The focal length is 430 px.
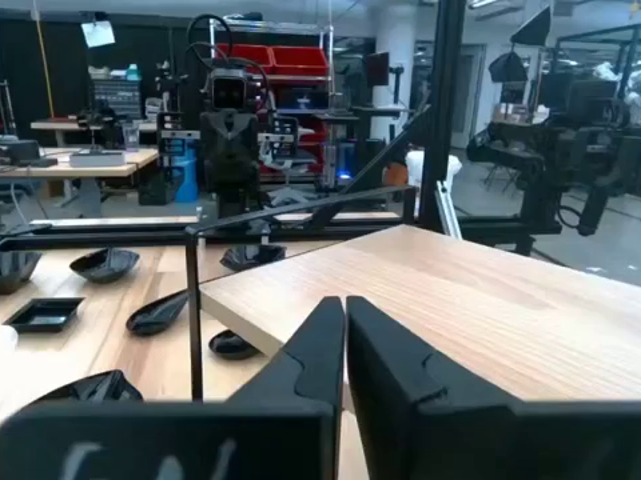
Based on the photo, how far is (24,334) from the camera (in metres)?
0.442

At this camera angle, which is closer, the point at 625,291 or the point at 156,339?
the point at 625,291

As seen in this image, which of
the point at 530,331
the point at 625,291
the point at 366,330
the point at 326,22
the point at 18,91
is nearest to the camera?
the point at 366,330

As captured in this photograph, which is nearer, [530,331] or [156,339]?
[530,331]

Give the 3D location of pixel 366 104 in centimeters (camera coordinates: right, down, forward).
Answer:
(39.2, -116.1, 373.3)

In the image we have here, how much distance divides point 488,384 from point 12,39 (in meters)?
4.969

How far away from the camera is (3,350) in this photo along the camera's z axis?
0.415 m

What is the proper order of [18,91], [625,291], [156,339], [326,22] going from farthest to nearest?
1. [326,22]
2. [18,91]
3. [156,339]
4. [625,291]

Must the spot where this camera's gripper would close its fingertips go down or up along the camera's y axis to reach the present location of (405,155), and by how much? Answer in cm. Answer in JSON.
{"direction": "up", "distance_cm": 17.5}

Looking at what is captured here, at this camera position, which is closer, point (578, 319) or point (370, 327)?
point (370, 327)

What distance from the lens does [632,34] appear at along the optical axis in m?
4.468

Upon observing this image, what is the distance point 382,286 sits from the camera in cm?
23.9

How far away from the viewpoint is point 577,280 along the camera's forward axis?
0.259m

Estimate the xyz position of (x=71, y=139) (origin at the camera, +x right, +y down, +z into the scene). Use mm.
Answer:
(-2044, -826, 3466)

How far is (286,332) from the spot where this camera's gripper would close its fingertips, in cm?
8.8

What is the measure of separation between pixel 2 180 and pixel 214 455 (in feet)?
7.242

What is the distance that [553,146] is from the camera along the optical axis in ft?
2.605

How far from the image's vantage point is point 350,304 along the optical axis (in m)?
0.099

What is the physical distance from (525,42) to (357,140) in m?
2.488

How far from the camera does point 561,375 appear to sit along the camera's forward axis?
161mm

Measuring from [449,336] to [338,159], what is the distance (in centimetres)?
361.9

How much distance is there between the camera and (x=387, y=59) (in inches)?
142.78

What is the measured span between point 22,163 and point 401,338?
209.2cm

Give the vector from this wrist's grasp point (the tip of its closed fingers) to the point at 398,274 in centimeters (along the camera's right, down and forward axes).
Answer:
(3.9, 0.0, 14.6)

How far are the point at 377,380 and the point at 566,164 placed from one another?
34.37 inches

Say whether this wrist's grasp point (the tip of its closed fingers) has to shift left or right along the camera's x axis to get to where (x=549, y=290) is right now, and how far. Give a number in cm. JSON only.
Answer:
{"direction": "right", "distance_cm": 12.1}

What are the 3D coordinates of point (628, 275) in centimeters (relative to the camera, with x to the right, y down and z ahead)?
(199.1, 23.0, 283.6)
